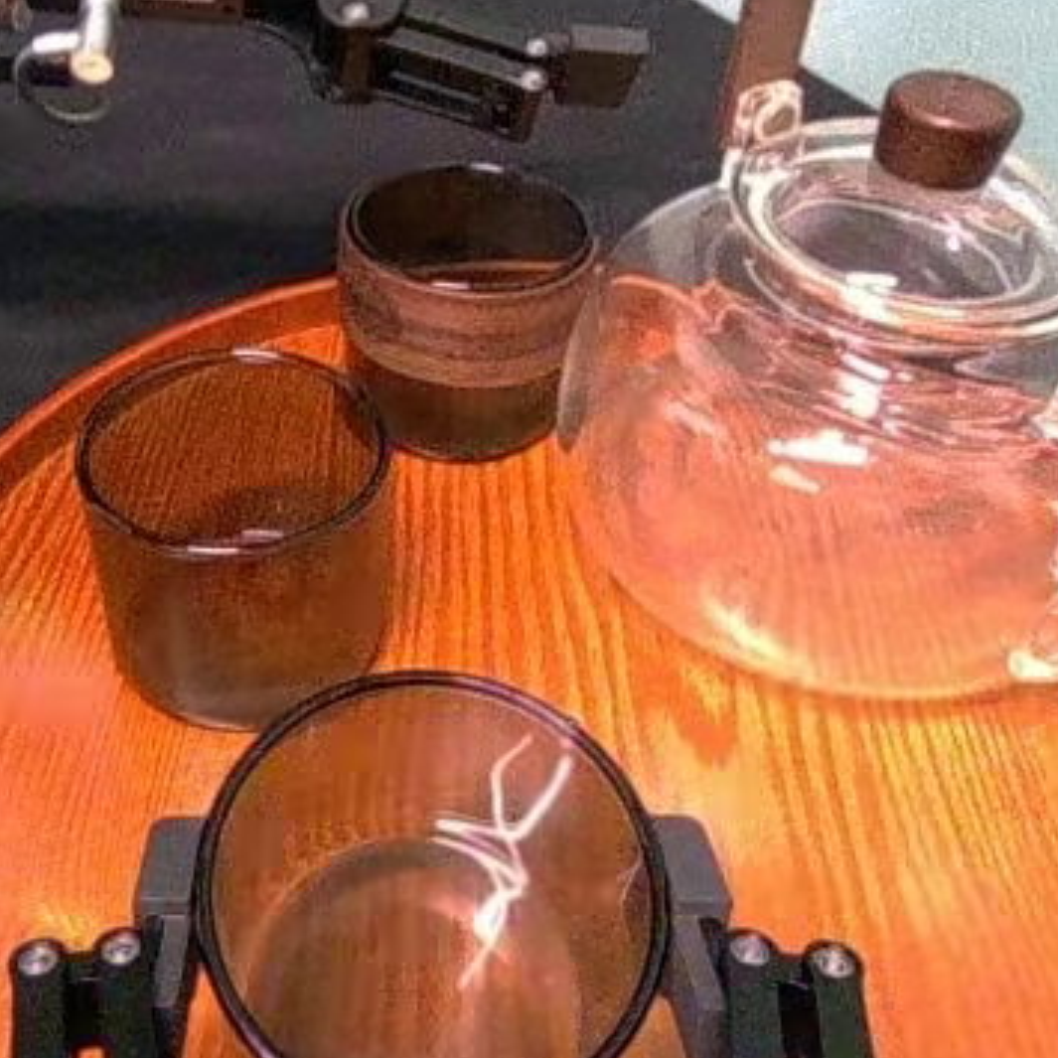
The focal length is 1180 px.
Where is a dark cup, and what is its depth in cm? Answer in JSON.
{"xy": [230, 469], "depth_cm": 29.2}
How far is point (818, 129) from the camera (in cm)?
26.8
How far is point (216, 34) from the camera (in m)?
0.566
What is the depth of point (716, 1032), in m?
0.154
